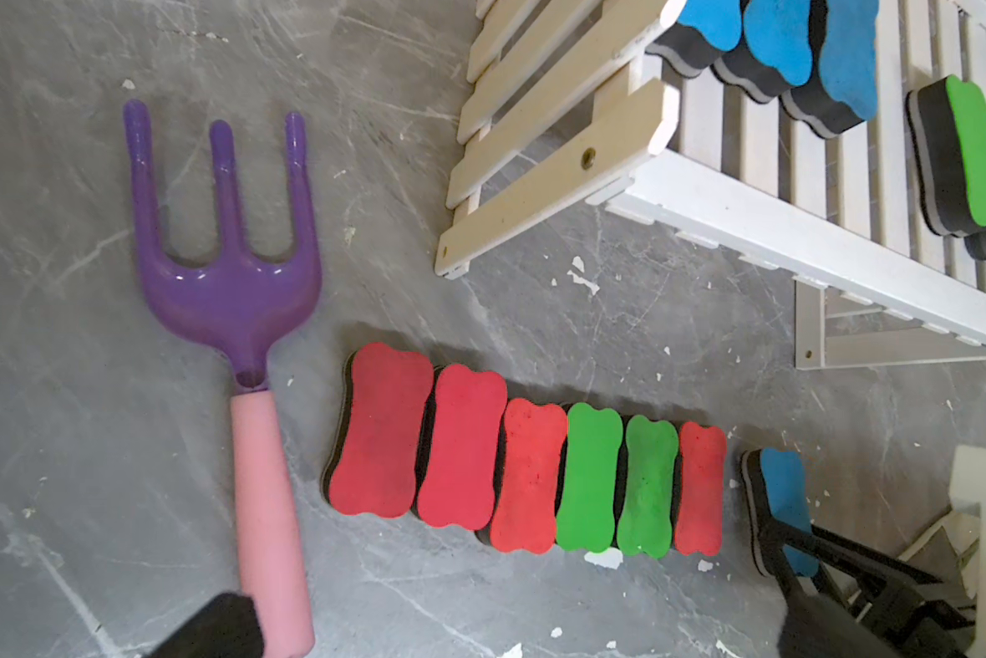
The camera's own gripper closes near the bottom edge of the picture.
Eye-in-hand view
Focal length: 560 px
lateral correction for the fork near (226, 276): left by 123 millimeters
